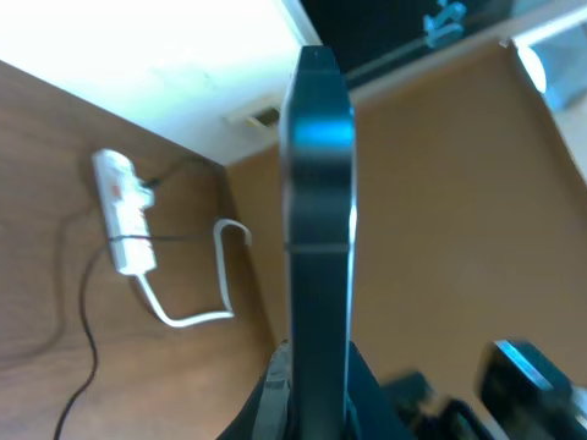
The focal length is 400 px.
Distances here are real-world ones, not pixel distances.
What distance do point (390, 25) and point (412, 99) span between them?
199mm

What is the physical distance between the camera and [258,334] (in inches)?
37.75

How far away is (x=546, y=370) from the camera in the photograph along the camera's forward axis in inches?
7.80

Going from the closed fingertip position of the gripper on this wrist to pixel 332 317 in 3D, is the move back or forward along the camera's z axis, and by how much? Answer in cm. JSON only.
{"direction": "back", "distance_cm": 4.3}

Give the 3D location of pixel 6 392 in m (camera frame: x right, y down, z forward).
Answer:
(-0.293, 0.177, 0.424)

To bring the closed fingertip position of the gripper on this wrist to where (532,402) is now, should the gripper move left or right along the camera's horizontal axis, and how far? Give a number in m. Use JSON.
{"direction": "right", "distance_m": 0.116}

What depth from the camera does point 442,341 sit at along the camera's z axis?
33.18 inches

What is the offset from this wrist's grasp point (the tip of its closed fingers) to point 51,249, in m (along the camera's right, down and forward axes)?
(-0.319, 0.005, 0.440)

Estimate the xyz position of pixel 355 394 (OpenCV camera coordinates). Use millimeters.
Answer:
(10, 29, 66)

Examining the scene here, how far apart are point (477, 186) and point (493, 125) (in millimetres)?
144

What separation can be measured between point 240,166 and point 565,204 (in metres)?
0.81

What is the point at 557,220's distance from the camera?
0.78 m

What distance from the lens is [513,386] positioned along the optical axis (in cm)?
20.5

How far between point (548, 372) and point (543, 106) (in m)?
0.79

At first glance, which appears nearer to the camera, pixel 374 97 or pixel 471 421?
pixel 471 421

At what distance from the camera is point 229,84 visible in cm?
77.5

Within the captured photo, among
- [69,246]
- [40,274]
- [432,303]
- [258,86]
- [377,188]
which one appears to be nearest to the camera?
[40,274]

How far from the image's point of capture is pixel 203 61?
27.36 inches

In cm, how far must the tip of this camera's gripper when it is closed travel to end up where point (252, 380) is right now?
83.2

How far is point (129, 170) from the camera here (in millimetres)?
683

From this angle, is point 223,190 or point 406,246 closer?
point 406,246

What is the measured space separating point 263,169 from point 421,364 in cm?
64.2

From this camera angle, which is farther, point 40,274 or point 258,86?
point 258,86

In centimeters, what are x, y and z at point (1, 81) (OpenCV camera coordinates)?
(-39.4, -18.8, 56.3)

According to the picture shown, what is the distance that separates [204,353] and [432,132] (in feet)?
2.25

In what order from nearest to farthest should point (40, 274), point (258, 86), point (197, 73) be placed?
point (40, 274)
point (197, 73)
point (258, 86)

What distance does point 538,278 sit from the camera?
782mm
